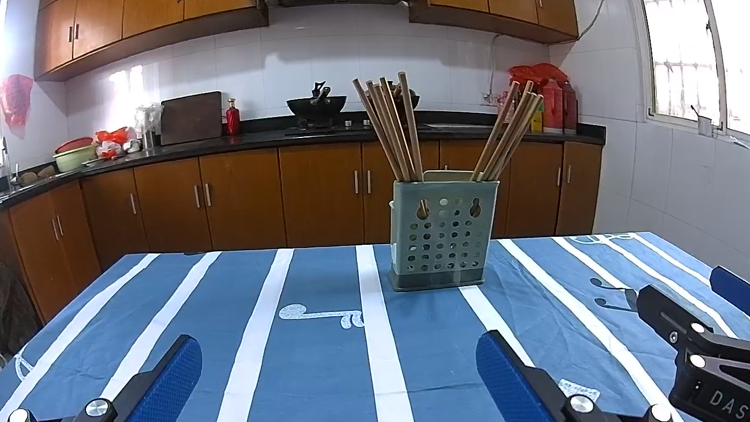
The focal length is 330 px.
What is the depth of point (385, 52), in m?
1.841
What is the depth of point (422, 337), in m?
0.334
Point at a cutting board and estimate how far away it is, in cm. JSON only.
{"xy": [193, 118], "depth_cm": 182.9}
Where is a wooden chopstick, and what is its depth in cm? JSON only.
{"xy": [410, 115], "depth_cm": 30.9}
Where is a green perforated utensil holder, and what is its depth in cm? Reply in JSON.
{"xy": [443, 215], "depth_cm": 39.0}
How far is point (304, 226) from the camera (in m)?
1.599
